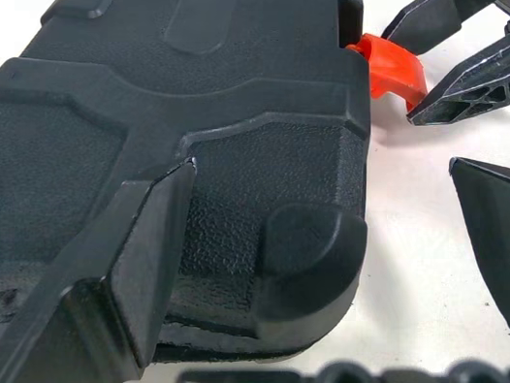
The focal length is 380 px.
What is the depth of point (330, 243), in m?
0.10
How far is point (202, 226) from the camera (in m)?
0.10
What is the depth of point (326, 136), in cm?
11.8
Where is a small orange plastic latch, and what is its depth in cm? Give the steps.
Position in the image: (396, 72)
Edge pixels: (375, 36), (410, 110)
Span in pixels = √((410 − 375)² + (110 − 36)²) = 82 px
True span ≈ 3.9 cm
Depth = focal length × true span / span in pixels = 380 × 3.9 / 82 = 18.1 cm
